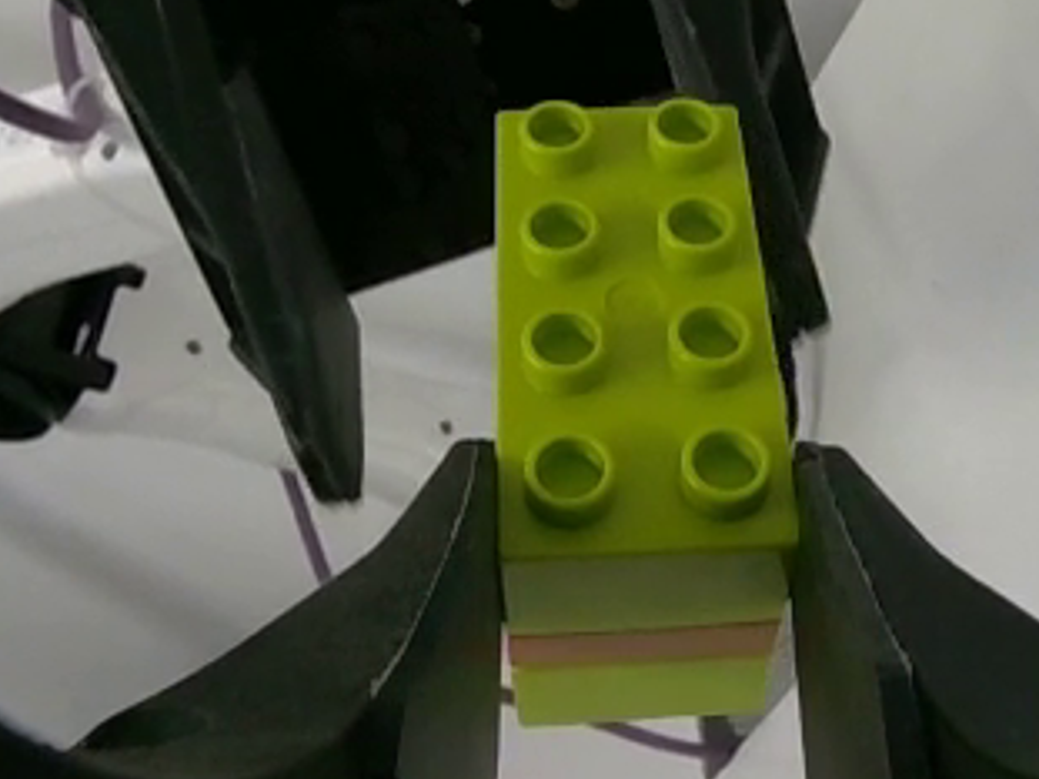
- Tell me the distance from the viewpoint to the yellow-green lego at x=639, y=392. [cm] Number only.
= 14.2
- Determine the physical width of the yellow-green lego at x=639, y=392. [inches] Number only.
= 1.2
